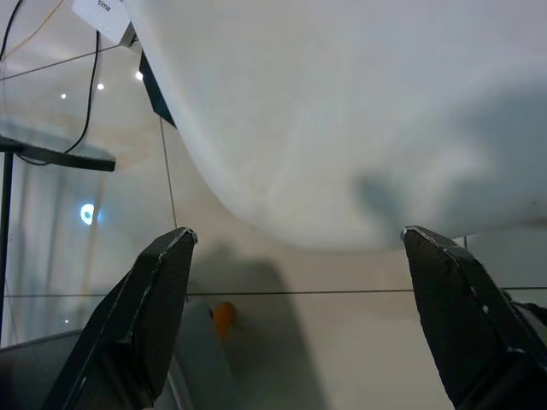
Camera-to-point at (299,383) range?
77.7 centimeters
Camera-to-point at (22,242) range?
91.8 centimeters
Camera-to-point at (68,368) range?
6.3 centimeters
Camera-to-point at (507,201) range?
15.1 centimeters
